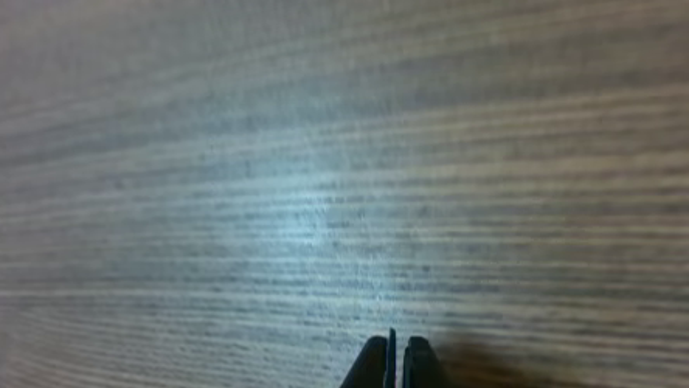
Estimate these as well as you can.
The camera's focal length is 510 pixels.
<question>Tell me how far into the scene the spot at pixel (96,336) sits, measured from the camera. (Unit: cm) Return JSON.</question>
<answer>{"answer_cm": 15.3}</answer>
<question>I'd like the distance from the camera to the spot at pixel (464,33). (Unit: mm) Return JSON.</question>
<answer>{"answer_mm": 110}</answer>
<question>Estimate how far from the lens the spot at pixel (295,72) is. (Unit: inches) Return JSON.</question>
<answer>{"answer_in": 5.3}</answer>
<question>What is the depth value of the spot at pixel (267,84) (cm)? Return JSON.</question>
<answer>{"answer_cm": 13.8}</answer>
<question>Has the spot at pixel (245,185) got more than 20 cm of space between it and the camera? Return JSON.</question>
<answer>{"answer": false}</answer>
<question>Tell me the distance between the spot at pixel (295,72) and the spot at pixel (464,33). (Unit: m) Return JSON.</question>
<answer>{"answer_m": 0.046}</answer>
